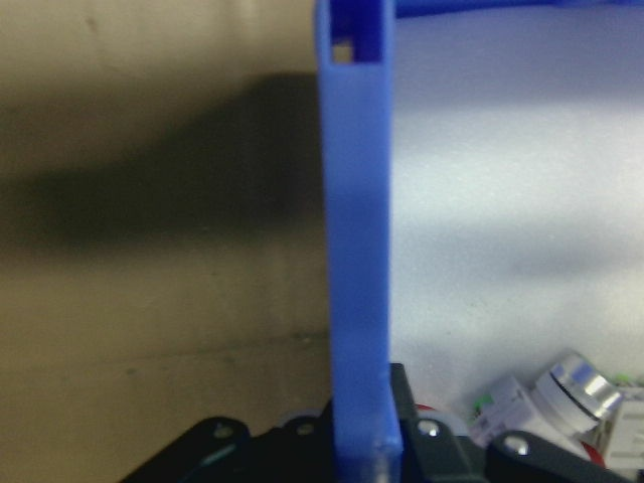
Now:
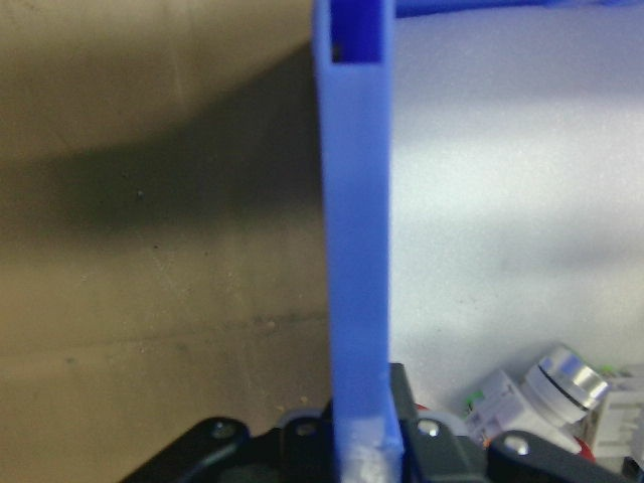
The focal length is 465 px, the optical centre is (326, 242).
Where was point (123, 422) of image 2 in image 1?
[172, 427]
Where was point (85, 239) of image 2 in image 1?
[152, 266]
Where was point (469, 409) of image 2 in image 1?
[477, 413]
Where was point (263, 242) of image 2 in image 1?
[304, 269]
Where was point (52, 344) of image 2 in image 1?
[116, 357]
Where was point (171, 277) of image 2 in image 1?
[224, 298]
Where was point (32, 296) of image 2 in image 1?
[102, 314]
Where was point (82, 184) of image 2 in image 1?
[153, 219]
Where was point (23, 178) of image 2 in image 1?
[103, 213]
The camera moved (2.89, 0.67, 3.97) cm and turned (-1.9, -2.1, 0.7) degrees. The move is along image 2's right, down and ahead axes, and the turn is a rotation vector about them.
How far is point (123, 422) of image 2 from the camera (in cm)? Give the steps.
Match in image 1: (172, 427)
Lens distortion: small
With the camera's turn undone = (172, 427) rotated by (1.9, 2.1, -0.7) degrees = (195, 409)
Shift in x = 195 - 123 = 72 px
Pixels from centre = 195 - 326 = -131 px
Depth = (focal length · move right - pixels from centre · move ahead) / shift = (465 · 2.89 - (-131) · 3.97) / 72 = (1343.85 - (-520.07)) / 72 = 1863.92 / 72 = 25.9 cm
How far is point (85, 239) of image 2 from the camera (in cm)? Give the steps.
Match in image 1: (152, 266)
Lens distortion: small
With the camera's turn undone = (152, 266) rotated by (1.9, 2.1, -0.7) degrees = (172, 252)
Shift in x = 172 - 85 = 87 px
Pixels from centre = 172 - 326 = -154 px
Depth = (focal length · move right - pixels from centre · move ahead) / shift = (465 · 2.89 - (-154) · 3.97) / 87 = (1343.85 - (-611.38)) / 87 = 1955.23 / 87 = 22.5 cm
